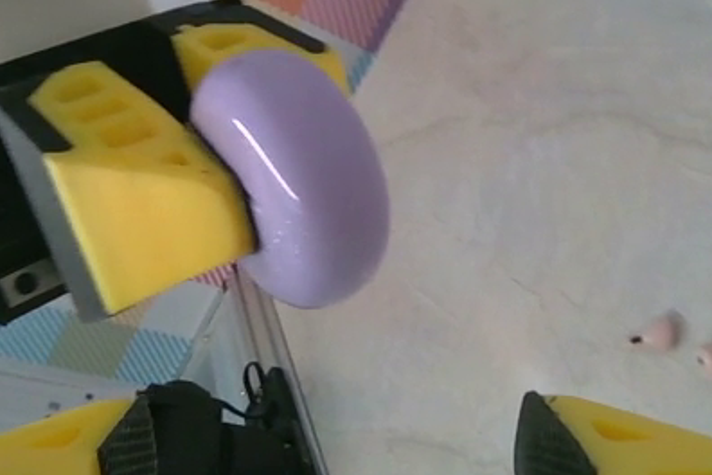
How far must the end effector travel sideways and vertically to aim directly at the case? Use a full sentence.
Lining the jaws up with the case requires a translation of 0.2 in left and 0.8 in up.
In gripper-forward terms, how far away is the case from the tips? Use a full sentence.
Along where the gripper points, the separation between its tips and the case is 1.4 in.
